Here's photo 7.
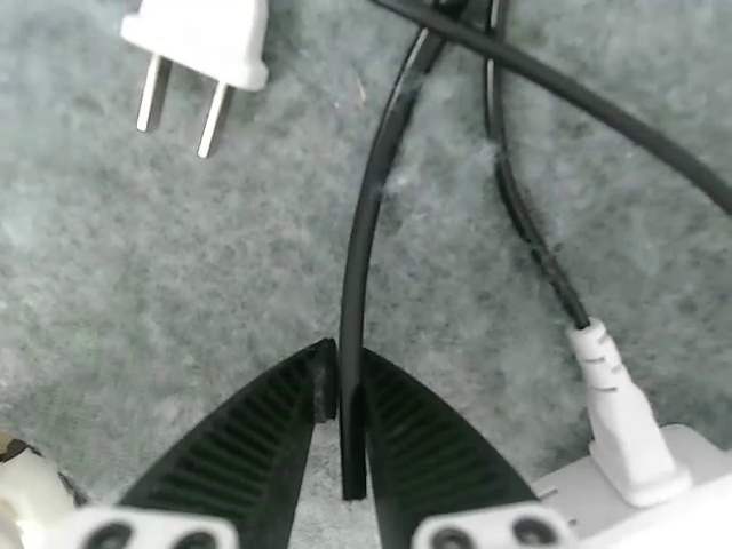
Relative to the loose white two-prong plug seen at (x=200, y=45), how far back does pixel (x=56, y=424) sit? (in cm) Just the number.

6.3

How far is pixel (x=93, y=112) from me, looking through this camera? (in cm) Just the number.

11.9

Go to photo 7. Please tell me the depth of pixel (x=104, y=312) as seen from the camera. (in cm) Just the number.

14.5

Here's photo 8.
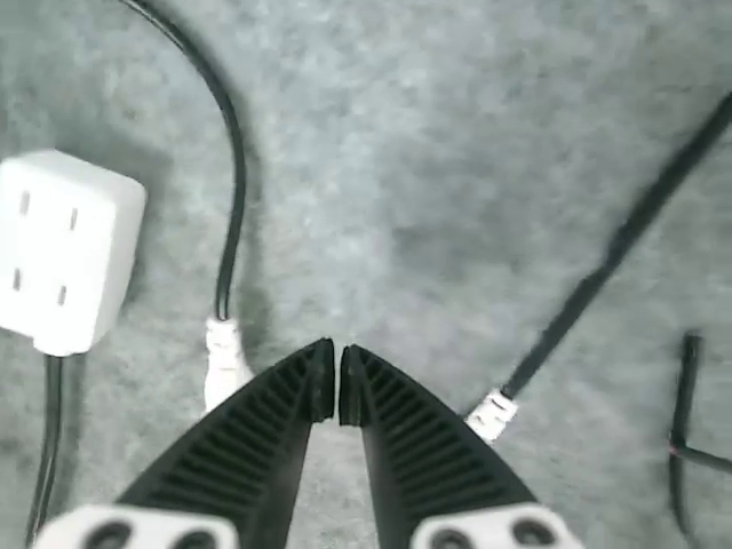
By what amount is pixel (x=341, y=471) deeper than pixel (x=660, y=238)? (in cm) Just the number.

3.2

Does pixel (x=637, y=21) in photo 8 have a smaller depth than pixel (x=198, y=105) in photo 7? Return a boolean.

False

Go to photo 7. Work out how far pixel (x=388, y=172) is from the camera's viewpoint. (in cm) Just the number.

11.7

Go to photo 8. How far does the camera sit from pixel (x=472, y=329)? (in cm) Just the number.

16.9

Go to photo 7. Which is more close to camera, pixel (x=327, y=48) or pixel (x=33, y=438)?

pixel (x=327, y=48)

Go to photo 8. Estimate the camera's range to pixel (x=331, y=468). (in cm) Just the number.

18.8

